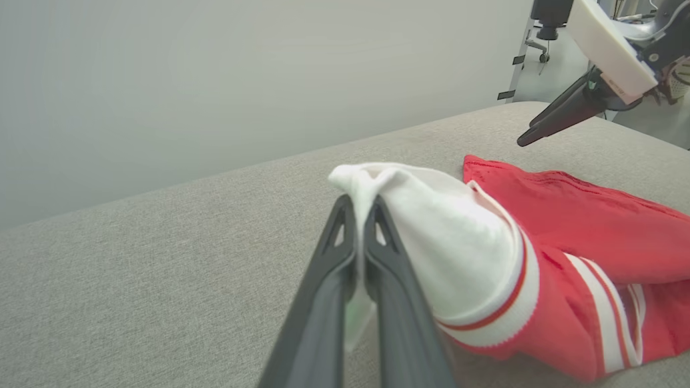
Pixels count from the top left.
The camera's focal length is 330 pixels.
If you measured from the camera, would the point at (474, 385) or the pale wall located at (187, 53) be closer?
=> The point at (474, 385) sits closer.
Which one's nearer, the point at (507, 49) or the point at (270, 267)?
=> Closer: the point at (270, 267)
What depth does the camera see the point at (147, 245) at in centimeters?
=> Roughly 29.7cm from the viewpoint.
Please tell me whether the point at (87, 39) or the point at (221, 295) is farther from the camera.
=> The point at (87, 39), it's more distant.
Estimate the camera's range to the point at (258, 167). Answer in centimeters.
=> 43.2cm, roughly.
